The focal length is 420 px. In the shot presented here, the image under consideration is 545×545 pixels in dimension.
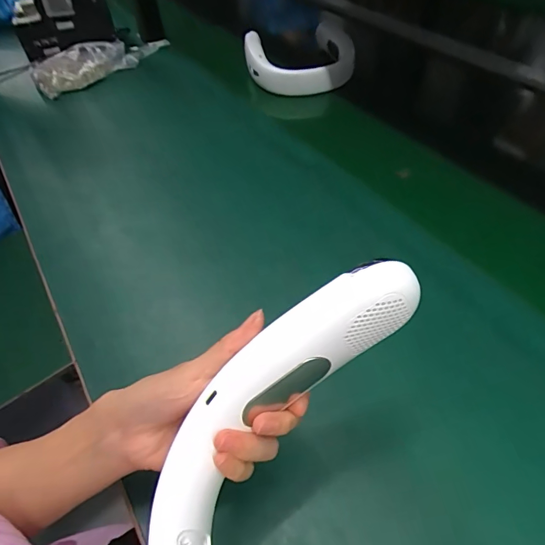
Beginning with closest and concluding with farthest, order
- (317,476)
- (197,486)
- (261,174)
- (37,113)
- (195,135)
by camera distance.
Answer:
1. (197,486)
2. (317,476)
3. (261,174)
4. (195,135)
5. (37,113)

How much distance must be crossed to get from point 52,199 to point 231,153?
253 millimetres

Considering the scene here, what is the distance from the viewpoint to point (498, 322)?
0.396 metres

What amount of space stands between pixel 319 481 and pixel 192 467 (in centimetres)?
12.4

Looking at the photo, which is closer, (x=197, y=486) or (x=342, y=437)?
(x=197, y=486)

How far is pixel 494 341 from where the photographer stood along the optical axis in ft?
1.248

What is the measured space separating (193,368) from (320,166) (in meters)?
0.389

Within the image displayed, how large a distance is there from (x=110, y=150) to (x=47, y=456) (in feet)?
1.526

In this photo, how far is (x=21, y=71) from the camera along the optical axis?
0.782m

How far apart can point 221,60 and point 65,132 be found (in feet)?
1.648

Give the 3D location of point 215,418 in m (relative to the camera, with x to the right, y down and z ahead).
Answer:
(-0.032, 0.081, 0.232)

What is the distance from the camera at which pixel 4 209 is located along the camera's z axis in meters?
0.924

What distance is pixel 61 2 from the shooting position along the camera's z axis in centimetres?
73.5

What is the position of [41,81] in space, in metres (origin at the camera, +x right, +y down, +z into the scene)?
(-0.405, -0.335, 0.731)

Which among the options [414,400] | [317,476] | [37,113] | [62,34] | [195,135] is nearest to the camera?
[317,476]

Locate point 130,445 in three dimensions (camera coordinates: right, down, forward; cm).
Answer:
(-8.7, 10.6, 25.5)

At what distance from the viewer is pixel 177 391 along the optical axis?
241mm

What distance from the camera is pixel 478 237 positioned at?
19.68 inches

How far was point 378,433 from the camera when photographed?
32.7 centimetres

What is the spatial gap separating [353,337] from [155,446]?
0.447 ft

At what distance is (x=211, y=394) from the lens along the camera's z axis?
0.235 m

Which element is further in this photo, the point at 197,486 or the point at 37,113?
the point at 37,113

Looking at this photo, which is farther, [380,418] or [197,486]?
[380,418]
